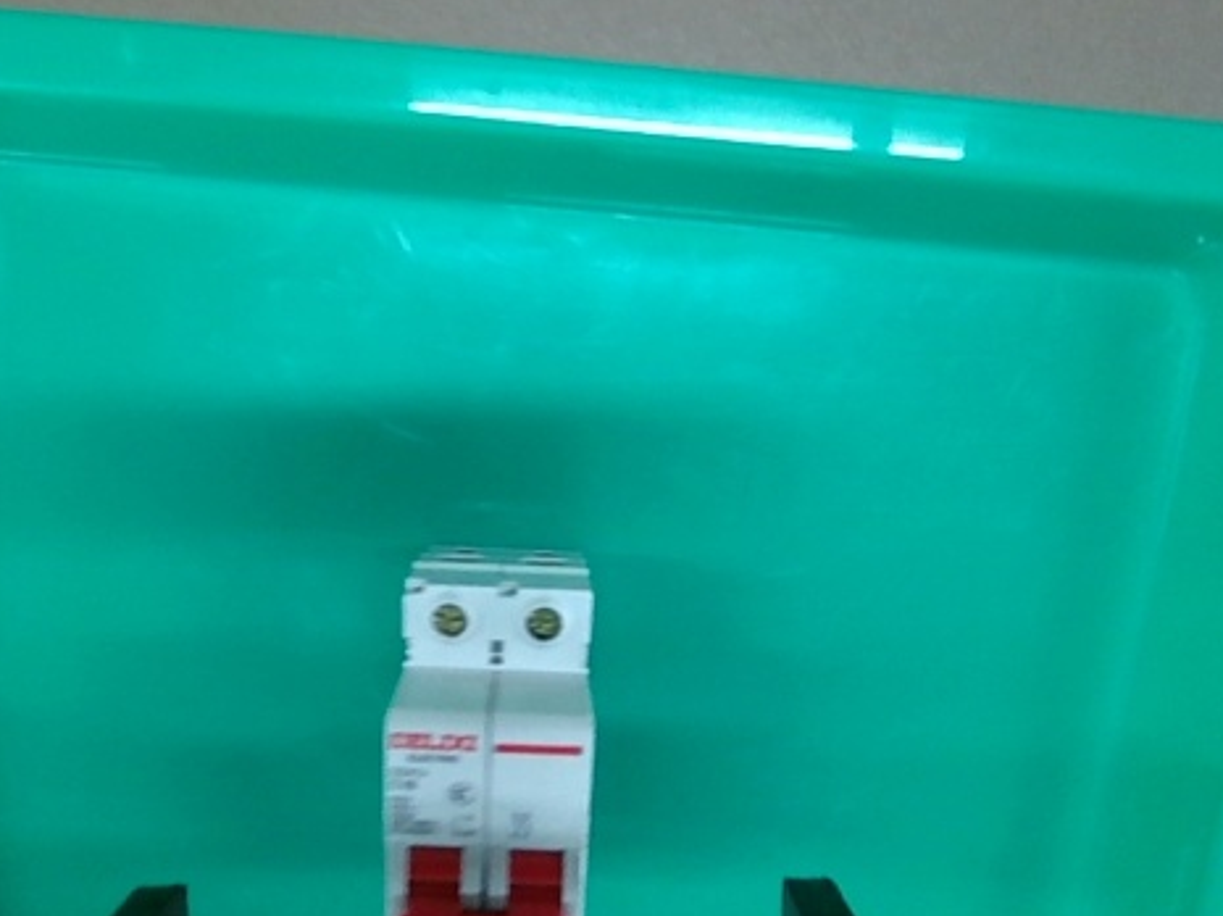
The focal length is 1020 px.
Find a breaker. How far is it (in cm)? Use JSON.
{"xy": [490, 751], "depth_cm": 17.7}
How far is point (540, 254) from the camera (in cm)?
21.9
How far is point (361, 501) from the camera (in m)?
0.231
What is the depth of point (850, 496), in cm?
23.0
